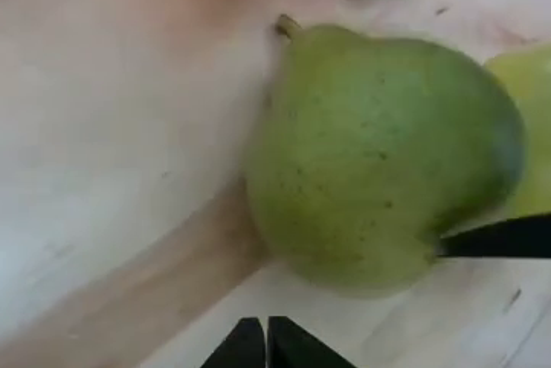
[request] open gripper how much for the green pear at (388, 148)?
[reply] 7.0 cm.
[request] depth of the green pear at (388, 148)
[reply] 12.2 cm.
